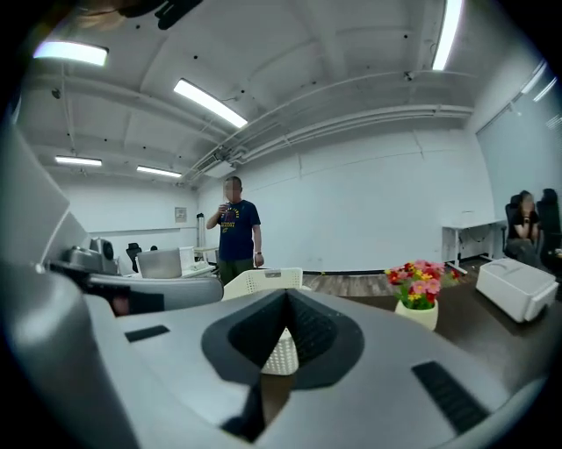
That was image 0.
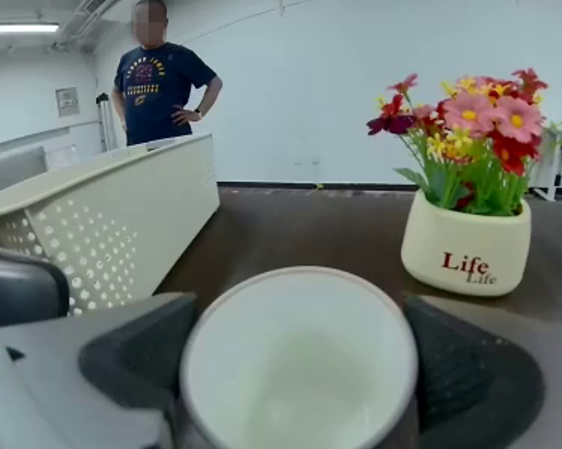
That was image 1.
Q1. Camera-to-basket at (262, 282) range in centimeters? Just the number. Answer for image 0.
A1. 53

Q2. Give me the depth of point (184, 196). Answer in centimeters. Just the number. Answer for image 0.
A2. 412

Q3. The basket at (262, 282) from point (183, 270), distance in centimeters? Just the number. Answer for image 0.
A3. 104

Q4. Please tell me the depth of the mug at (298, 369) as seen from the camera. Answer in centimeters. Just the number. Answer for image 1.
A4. 8

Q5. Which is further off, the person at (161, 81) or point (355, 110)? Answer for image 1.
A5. point (355, 110)

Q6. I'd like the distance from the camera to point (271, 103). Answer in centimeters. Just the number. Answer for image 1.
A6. 233

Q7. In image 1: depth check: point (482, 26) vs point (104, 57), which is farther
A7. point (104, 57)

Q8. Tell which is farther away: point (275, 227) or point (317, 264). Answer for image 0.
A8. point (275, 227)

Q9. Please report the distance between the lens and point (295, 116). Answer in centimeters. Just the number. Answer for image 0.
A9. 227

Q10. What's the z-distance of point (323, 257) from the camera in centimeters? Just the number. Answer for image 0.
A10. 254

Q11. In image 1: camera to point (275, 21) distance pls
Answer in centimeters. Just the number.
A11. 186

